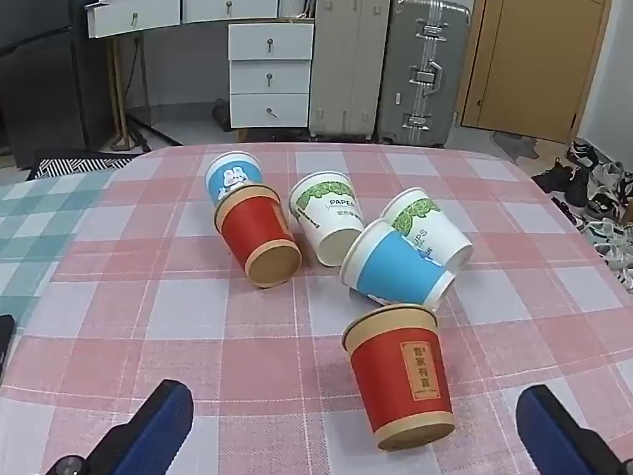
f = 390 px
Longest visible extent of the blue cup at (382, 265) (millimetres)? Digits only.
89
